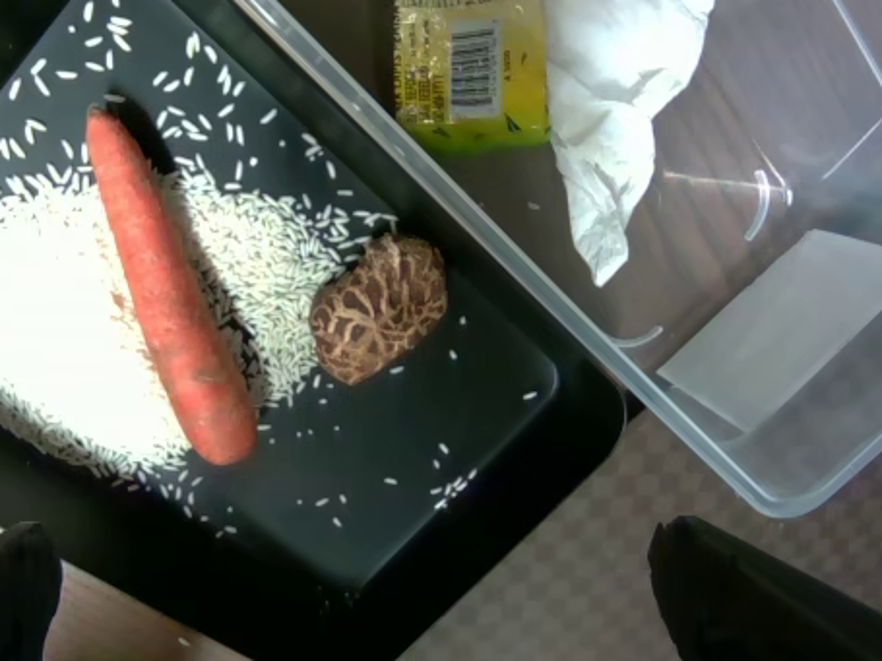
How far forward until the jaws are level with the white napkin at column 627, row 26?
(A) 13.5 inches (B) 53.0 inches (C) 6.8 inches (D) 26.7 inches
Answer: C
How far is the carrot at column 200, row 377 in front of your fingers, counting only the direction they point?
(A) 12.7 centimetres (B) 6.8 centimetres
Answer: A
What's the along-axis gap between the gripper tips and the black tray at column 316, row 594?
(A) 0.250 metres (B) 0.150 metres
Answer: B
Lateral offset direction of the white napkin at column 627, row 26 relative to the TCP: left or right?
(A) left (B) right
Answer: B
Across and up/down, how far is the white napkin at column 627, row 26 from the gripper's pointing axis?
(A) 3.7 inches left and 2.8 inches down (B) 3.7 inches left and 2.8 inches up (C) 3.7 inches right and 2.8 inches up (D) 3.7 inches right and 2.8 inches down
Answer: C
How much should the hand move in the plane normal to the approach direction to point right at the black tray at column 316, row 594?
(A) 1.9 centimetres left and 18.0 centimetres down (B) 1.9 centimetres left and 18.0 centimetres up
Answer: A
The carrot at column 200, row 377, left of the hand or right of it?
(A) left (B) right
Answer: A
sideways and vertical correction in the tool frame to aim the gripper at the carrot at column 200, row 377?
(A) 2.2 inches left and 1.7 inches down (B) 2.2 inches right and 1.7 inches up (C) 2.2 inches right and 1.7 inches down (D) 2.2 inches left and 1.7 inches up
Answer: A
